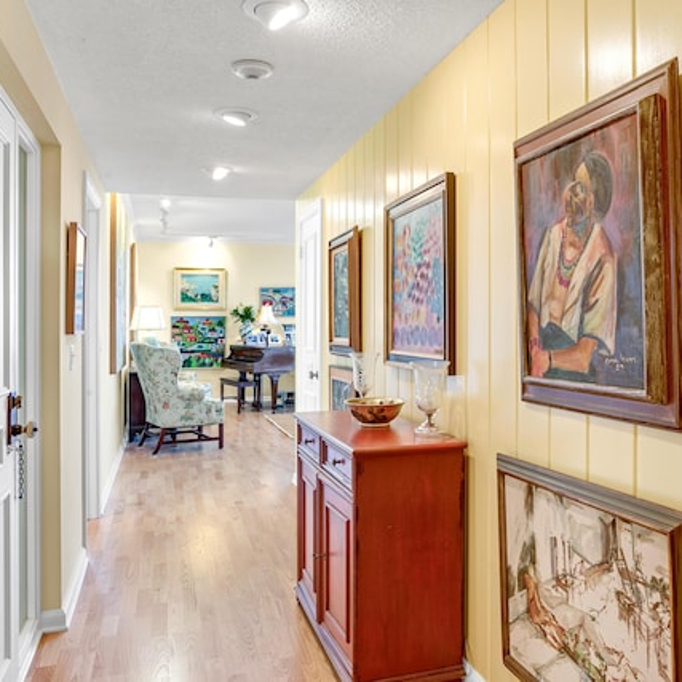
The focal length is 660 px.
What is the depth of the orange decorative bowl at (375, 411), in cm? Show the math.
Endpoints: (347, 403), (404, 403)
Physical size ≈ 22.8 cm
Apparent size = 404 - 347 = 57 px
Distance from the camera = focal length * physical size / apparent size = 660 * 22.8 / 57 = 264.0 cm
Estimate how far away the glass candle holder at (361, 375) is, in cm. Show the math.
Endpoints: (355, 352), (362, 398)
Physical size ≈ 23.8 cm
Apparent size = sqrt((362 - 355)^2 + (398 - 352)^2) = 47 px
Distance from the camera = focal length * physical size / apparent size = 660 * 23.8 / 47 = 334.2 cm
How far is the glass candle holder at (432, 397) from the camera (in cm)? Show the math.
Endpoints: (429, 360), (429, 435)
Physical size ≈ 28.2 cm
Apparent size = 435 - 360 = 75 px
Distance from the camera = focal length * physical size / apparent size = 660 * 28.2 / 75 = 248.2 cm
